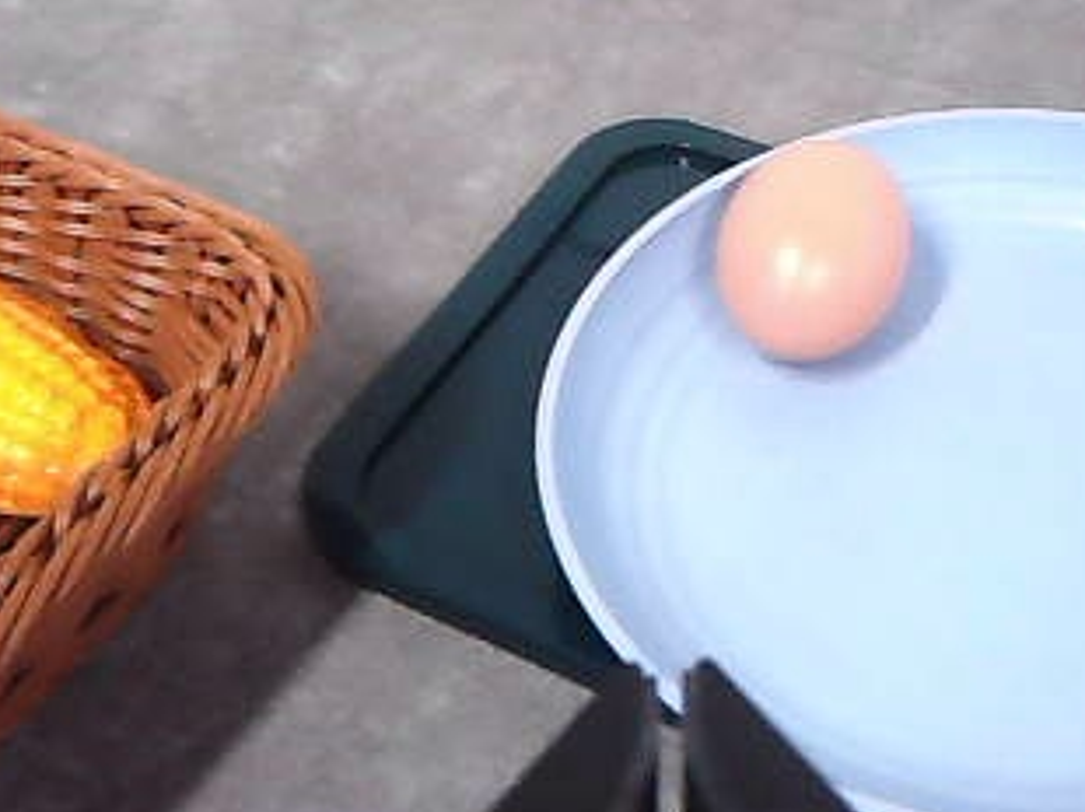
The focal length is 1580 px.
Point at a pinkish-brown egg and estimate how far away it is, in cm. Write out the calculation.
Pixel: (817, 229)
Opposite edges: (812, 141), (812, 358)
Apparent size = 358 - 141 = 217 px
Physical size ≈ 5.0 cm
Depth = focal length × physical size / apparent size = 1580 × 5.0 / 217 = 36.4 cm
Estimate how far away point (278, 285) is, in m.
0.31
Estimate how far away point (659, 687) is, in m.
0.28
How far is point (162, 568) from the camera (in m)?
0.33
